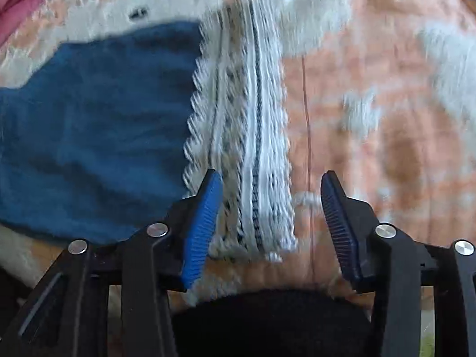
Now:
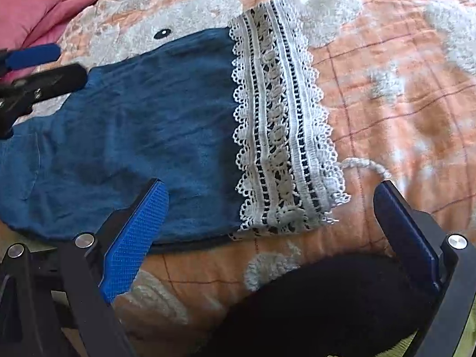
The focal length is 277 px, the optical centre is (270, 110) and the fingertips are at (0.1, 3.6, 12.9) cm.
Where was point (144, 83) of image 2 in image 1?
[107, 70]
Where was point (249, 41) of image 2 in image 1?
[219, 42]
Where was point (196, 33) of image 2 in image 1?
[167, 22]
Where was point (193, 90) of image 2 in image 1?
[153, 87]
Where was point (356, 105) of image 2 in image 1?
[322, 136]
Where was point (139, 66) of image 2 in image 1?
[106, 49]
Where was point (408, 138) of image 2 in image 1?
[372, 182]
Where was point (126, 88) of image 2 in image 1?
[89, 72]
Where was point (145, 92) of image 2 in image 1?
[107, 80]
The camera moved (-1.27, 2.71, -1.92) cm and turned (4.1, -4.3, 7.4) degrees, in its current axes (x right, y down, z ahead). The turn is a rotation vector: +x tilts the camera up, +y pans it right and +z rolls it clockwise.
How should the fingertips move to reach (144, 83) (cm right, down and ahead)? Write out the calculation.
Match in image 1: (107, 70)
Lens distortion: noticeable, but triangulation still works here
With the camera's turn undone = (107, 70) rotated by (-4.1, 4.3, -7.4) degrees = (132, 110)
Parallax in y = 110 − 83 = 27 px
Pixels from centre = 110 − 110 = 0 px
Depth = (focal length × move down − pixels from centre × move ahead) / parallax = (277 × 2.71 − 0 × (-1.92)) / 27 = (750.67 − 0) / 27 = 750.67 / 27 = 27.8 cm
Right of the camera ≈ -13.7 cm
Down from the camera ≈ -2.9 cm
Offset = (right, down, depth) − fingertips = (-13.7, -2.9, 27.8) − (0.1, 3.6, 12.9) = (-13.8, -6.5, 14.9) cm
Between the fingers? no
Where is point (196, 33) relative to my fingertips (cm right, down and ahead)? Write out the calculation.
Match in image 1: (167, 22)
Lens distortion: too large to triangulate
Depth ≈ 29.8 cm
Right of the camera ≈ -8.4 cm
Down from the camera ≈ -8.6 cm
Offset = (right, down, depth) − fingertips = (-8.4, -8.6, 29.8) − (0.1, 3.6, 12.9) = (-8.5, -12.2, 16.9) cm
Between the fingers? no
